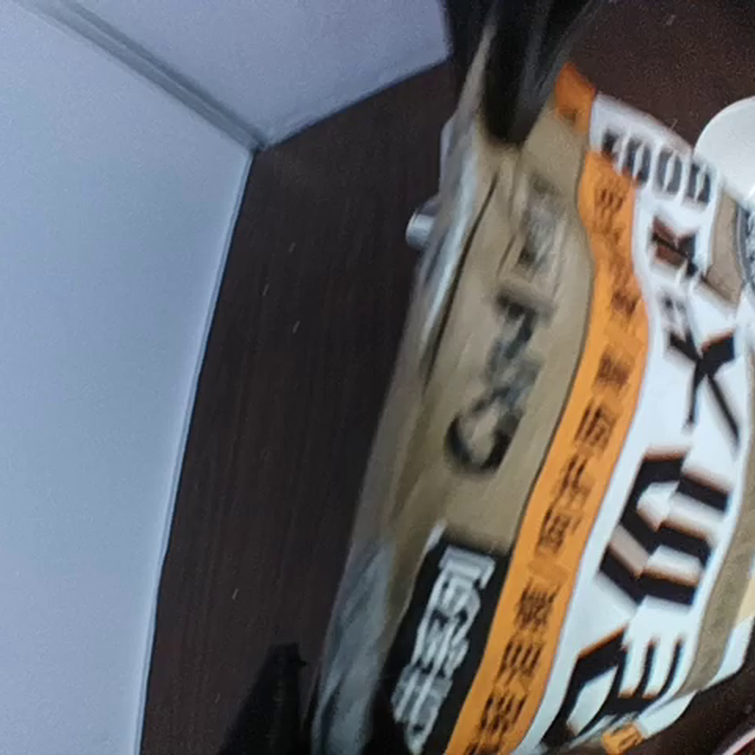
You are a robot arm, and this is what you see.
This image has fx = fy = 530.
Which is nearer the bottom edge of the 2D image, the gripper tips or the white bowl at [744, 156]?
The gripper tips are closer to the bottom edge than the white bowl at [744, 156].
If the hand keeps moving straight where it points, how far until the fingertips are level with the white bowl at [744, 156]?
23.1 centimeters in the pointing direction.
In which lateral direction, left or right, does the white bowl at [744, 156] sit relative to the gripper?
right
